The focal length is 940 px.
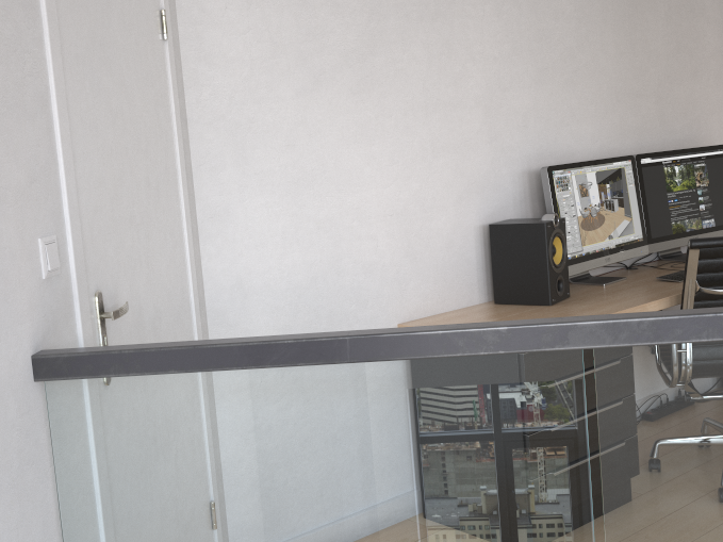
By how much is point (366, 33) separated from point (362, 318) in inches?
41.3

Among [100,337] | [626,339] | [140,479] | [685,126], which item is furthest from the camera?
[685,126]

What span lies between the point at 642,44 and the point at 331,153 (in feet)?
6.60

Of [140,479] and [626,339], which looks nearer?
[626,339]

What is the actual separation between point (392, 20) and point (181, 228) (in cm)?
126

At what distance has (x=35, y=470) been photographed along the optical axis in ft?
5.65

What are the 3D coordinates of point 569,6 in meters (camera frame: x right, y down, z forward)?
(0.92, -1.17, 4.20)

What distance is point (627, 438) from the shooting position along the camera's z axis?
1.69 m

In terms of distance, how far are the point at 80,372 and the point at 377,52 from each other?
210 centimetres

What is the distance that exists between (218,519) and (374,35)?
2.18 m

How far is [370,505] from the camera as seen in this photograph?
1744mm

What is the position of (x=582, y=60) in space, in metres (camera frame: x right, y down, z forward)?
(1.00, -0.95, 4.28)

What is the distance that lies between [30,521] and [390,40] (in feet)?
7.75

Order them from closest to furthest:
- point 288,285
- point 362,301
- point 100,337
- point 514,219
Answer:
point 100,337 < point 288,285 < point 362,301 < point 514,219

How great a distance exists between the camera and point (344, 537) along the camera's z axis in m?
1.76

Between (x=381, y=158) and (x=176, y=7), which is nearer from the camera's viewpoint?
(x=176, y=7)

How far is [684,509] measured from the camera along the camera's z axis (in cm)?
170

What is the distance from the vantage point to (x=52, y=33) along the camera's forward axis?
1902mm

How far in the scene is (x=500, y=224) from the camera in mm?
3789

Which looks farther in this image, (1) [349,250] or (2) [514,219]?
(2) [514,219]

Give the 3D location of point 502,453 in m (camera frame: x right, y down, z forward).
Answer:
(0.25, 0.32, 1.71)

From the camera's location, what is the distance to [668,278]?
4083 millimetres

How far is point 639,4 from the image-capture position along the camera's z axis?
455 cm
